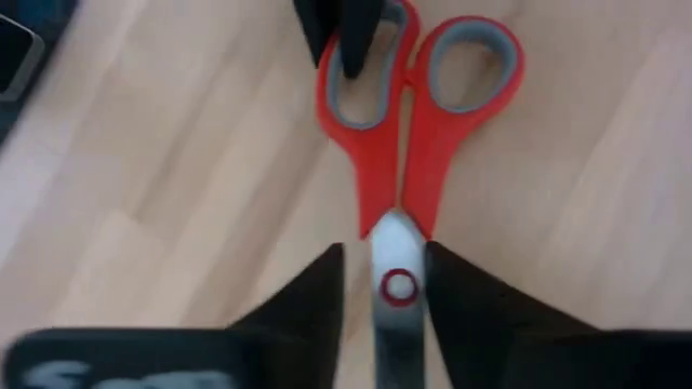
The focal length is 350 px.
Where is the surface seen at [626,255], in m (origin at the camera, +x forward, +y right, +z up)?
(0.121, 0.098, -0.021)

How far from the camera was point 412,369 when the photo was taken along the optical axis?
0.093m

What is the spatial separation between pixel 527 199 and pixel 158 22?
0.682 feet

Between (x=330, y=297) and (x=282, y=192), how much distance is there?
0.092 meters

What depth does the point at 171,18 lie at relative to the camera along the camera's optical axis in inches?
7.51

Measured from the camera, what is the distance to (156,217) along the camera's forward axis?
0.177 metres

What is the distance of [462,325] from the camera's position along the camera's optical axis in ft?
0.246

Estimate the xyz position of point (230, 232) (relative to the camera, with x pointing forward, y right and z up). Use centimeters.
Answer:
(16.4, -5.5, -1.7)

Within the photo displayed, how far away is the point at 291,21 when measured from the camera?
6.67 inches

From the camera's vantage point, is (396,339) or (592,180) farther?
(592,180)

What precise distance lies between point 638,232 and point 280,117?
149 mm

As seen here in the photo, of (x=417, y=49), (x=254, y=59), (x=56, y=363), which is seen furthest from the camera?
(x=254, y=59)

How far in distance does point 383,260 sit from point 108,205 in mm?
167

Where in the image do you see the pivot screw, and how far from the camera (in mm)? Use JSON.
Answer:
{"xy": [398, 285], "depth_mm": 92}

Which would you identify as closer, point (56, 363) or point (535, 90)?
point (56, 363)

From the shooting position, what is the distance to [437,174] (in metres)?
0.120

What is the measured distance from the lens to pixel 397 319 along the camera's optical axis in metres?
0.092

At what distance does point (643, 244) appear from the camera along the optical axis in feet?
0.393
